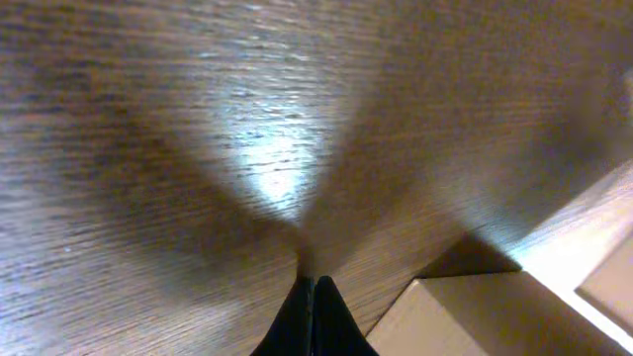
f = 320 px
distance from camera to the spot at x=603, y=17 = 10 centimeters
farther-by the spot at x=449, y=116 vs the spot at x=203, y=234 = 2 centimeters
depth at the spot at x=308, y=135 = 6 centimeters
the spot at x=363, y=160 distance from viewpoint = 8 centimeters
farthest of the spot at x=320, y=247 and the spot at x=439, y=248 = The spot at x=439, y=248
